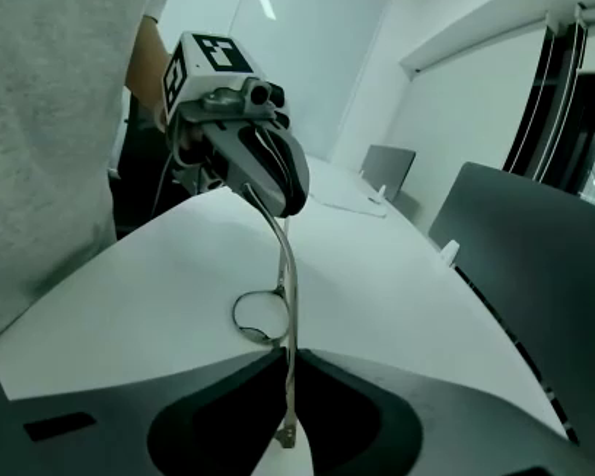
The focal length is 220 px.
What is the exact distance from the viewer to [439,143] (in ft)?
3.40

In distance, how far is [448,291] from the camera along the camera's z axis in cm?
37.8

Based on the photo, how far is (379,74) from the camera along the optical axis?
160.6 centimetres

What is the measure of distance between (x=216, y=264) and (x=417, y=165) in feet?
4.42

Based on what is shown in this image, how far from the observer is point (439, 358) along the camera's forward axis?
217 mm

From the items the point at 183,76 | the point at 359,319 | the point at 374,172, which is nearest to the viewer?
the point at 183,76

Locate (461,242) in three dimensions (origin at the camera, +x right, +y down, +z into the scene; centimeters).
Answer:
(40.2, 1.0, 47.5)

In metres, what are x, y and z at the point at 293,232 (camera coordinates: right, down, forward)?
(-0.006, -0.010, 0.392)

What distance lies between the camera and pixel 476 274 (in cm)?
40.3

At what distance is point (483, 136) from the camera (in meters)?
0.72

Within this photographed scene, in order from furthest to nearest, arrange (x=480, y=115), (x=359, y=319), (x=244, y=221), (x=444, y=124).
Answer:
(x=444, y=124) > (x=480, y=115) > (x=244, y=221) > (x=359, y=319)

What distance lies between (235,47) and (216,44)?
2.4 centimetres

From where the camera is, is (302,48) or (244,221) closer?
(244,221)

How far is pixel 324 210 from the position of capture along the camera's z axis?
0.56 m

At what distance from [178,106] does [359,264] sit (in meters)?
0.33

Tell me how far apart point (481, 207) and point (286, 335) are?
1.729 ft

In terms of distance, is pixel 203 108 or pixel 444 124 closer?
pixel 203 108

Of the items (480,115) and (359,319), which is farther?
(480,115)

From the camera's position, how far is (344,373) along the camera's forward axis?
7.5 centimetres

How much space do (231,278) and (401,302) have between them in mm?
240

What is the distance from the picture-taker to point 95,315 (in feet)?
0.45

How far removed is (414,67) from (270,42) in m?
1.23

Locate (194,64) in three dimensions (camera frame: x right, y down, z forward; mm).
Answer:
(-83, -143, 143)
